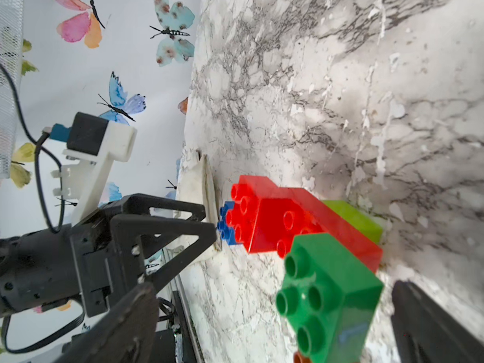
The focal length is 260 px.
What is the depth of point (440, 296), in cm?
11.1
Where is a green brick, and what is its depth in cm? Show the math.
Position in the image: (327, 297)
Endpoints: (280, 289), (371, 319)
Span in pixels = sqrt((371 - 280)**2 + (319 - 289)**2) = 96 px
Physical span ~ 3.3 cm
Distance from the camera = focal length * physical span / span in pixels = 260 * 3.3 / 96 = 8.9 cm
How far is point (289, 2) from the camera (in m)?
0.241
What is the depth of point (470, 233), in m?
0.104
